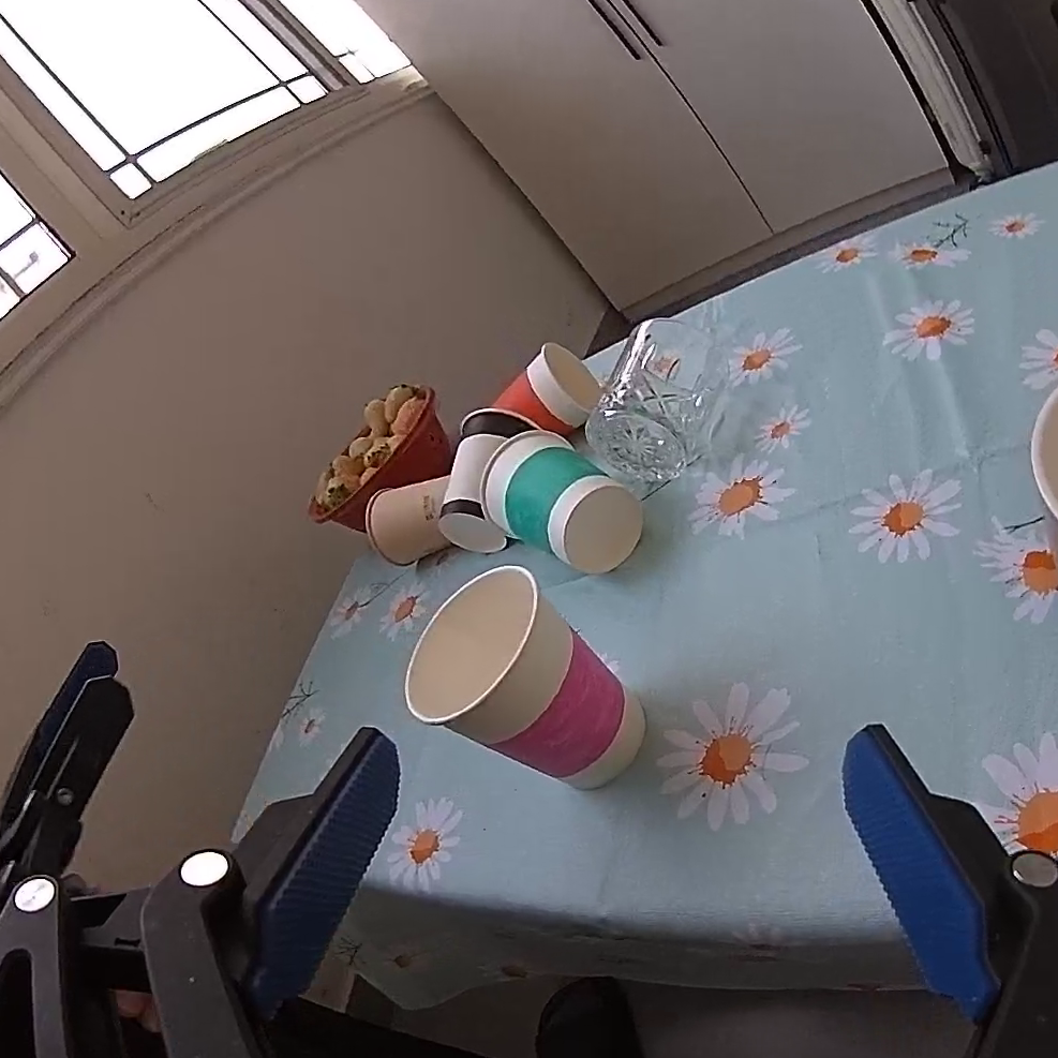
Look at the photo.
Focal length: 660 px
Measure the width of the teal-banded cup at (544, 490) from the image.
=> ~2.3 inches
